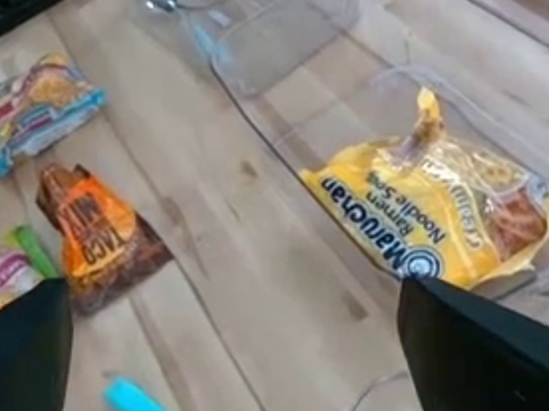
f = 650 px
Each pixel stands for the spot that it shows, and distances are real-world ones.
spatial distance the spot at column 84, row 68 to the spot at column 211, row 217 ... 25.2 centimeters.
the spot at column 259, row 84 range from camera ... 55.4 centimeters.
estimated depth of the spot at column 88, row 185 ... 49.8 centimeters.
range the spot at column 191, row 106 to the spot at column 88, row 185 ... 12.1 centimeters.
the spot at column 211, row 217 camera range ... 48.5 centimeters.
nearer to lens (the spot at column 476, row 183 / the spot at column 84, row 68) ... The spot at column 476, row 183.
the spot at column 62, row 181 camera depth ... 49.9 centimeters.
